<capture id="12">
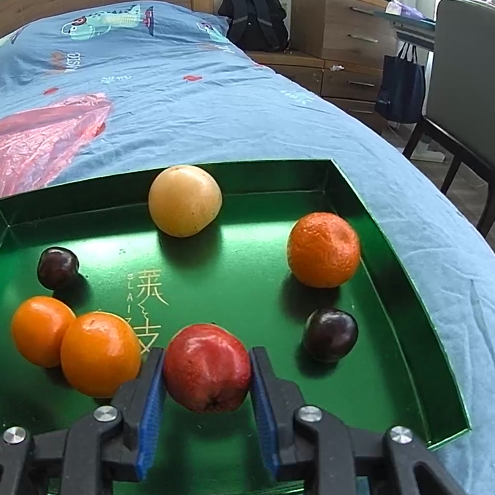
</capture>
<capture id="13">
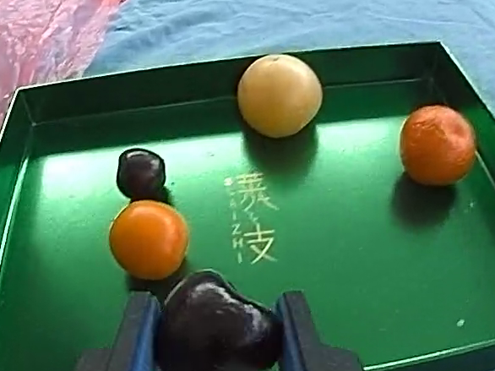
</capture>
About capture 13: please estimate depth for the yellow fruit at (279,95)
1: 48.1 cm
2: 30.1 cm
2
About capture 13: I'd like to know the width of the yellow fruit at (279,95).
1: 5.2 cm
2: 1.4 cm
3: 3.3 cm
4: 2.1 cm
1
